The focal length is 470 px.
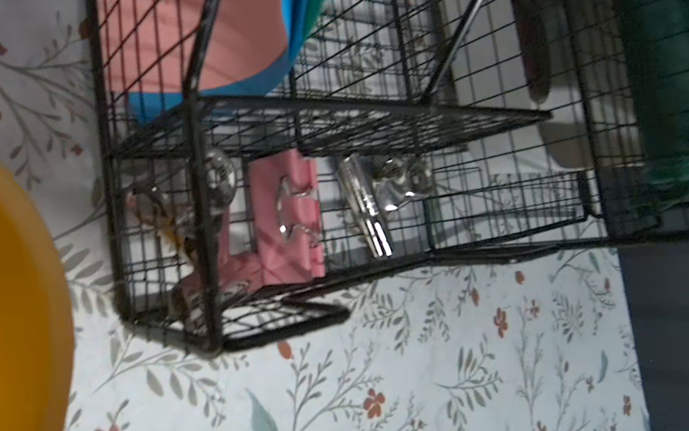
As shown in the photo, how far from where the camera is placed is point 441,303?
0.983ft

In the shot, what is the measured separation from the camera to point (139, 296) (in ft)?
0.533

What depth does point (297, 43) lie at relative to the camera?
4.93 inches

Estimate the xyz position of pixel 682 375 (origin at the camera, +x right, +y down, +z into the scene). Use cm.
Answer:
(29.4, 13.5, 52.8)

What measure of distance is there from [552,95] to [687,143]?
6.2 centimetres

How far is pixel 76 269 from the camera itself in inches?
5.80

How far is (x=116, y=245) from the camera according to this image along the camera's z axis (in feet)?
0.512

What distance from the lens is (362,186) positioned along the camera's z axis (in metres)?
0.244

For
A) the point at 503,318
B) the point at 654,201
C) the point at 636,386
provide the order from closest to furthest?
the point at 654,201
the point at 503,318
the point at 636,386

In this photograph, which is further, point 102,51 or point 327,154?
point 327,154

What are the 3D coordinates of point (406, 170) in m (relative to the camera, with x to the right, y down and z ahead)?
(0.029, -0.023, 0.266)

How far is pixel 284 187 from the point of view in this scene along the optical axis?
19.0 centimetres

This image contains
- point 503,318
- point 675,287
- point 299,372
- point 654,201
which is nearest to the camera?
point 299,372

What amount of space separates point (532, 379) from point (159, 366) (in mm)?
277

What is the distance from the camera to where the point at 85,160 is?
15.3cm

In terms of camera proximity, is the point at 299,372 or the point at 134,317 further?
the point at 299,372

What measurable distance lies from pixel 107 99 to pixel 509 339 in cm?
29.1

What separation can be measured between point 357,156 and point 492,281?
148 mm

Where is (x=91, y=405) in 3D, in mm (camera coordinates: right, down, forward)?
(-86, 61, 149)

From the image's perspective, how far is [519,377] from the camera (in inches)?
13.88

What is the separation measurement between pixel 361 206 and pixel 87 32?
14.7cm

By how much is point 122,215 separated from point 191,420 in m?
0.078

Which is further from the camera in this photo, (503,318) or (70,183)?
(503,318)
